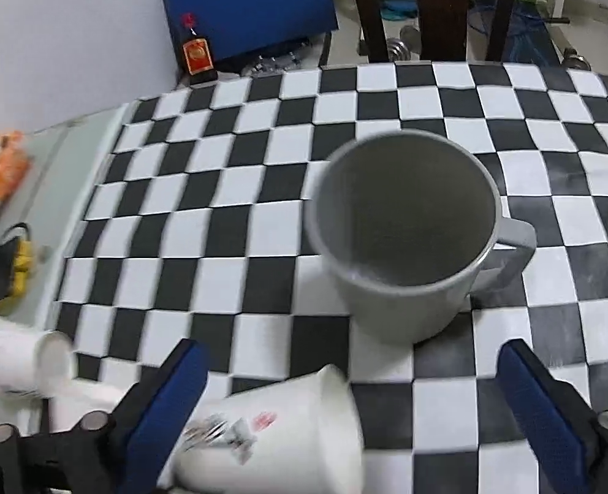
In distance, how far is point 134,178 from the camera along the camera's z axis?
342 millimetres

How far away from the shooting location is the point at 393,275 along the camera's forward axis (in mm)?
232

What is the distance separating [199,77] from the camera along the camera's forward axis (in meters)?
0.885

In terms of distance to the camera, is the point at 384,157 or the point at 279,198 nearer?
the point at 384,157

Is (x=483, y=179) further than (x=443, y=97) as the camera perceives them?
No

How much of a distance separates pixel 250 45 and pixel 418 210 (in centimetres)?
87.7

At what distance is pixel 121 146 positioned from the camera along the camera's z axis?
37.5 centimetres

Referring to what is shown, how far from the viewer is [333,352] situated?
22.5 centimetres

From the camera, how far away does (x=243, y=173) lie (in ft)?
1.021

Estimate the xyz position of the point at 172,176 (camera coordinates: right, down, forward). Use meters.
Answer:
(-0.123, -0.064, 0.330)

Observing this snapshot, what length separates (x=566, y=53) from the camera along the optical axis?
1.219m

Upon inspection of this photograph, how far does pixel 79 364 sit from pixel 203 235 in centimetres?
15.3

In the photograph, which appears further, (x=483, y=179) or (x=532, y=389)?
(x=483, y=179)

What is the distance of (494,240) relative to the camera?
5.10 inches

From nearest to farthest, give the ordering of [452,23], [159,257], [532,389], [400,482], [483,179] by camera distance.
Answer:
[532,389], [483,179], [400,482], [159,257], [452,23]

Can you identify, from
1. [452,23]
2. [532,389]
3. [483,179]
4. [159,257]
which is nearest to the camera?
[532,389]

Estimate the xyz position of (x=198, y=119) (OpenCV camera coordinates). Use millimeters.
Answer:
(-111, -129, 362)

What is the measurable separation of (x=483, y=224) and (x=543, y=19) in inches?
65.37

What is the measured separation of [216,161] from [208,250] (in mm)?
89

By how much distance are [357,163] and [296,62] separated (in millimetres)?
790

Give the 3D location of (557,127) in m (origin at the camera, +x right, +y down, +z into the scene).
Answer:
(0.221, -0.106, 0.266)

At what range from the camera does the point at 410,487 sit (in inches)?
6.91

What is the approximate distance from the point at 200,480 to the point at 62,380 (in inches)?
5.97
